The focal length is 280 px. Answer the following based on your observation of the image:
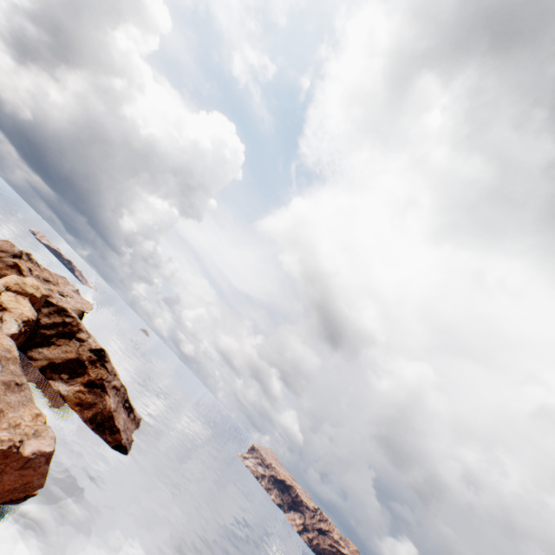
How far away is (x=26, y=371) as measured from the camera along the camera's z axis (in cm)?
4981

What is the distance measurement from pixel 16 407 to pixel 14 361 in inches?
241

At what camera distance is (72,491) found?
1451 inches

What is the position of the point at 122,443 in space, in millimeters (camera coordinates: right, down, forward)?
(-30889, 33138, 55375)

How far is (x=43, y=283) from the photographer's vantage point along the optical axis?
73.3 metres

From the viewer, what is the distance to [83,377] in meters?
56.6

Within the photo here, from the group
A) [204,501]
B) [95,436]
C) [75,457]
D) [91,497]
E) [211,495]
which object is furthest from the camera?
[211,495]

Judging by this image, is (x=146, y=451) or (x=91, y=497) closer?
(x=91, y=497)

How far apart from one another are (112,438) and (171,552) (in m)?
22.3

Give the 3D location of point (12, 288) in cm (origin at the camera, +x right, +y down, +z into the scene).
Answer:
(-4639, 190, 4859)

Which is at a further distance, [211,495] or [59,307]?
[211,495]

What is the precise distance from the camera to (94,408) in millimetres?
54938

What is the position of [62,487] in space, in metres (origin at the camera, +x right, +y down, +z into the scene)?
(-27.82, 27.26, 35.97)

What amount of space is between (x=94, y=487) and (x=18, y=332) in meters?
27.0

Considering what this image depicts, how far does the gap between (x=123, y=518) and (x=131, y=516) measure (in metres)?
2.20

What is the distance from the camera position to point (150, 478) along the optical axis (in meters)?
57.4

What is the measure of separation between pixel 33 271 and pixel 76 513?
55706 millimetres

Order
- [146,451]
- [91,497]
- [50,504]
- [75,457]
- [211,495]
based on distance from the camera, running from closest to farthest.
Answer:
[50,504], [91,497], [75,457], [146,451], [211,495]

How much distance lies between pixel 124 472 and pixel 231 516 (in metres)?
45.8

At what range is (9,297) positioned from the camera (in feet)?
155

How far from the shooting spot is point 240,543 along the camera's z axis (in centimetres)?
7012

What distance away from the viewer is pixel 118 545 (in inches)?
1430

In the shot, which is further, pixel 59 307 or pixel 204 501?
pixel 204 501
